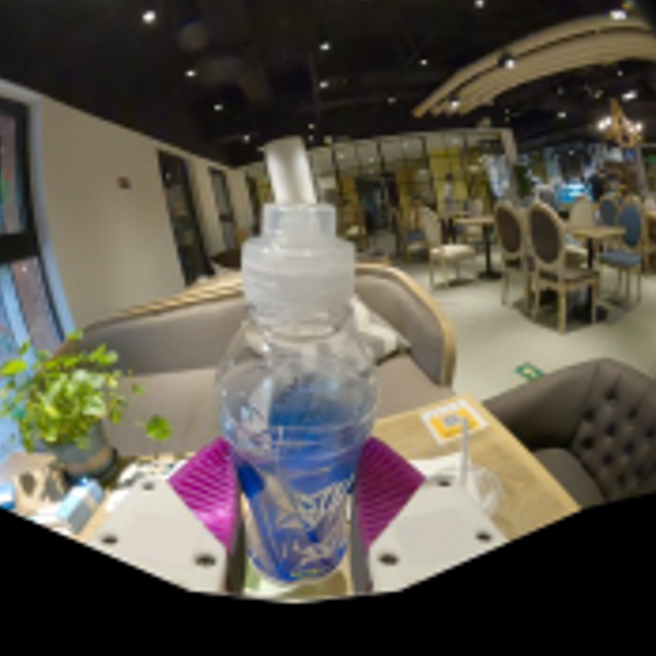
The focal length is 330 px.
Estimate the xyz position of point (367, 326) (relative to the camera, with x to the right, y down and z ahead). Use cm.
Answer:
(15.3, -0.6, 126.5)

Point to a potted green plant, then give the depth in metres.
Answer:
(62, 405), 0.411 metres

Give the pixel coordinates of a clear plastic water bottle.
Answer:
(295, 367)

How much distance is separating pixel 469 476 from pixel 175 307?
1487 mm

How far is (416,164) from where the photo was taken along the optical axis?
223.93 inches

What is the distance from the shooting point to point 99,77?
1632 millimetres

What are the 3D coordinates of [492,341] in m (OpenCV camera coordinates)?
(1.271, 0.120, 2.322)

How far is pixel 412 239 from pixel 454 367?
5.072 metres

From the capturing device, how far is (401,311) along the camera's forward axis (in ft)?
4.314

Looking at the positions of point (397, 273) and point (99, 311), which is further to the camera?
point (99, 311)

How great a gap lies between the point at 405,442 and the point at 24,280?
199.6 cm

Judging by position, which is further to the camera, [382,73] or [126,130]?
[382,73]

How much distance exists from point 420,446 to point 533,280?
2.837m

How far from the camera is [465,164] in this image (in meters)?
5.704

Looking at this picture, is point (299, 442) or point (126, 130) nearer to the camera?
point (299, 442)

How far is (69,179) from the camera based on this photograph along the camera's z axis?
4.959 feet

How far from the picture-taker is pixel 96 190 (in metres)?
1.853

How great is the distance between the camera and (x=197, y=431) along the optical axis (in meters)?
1.022

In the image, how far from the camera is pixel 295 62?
3.009m
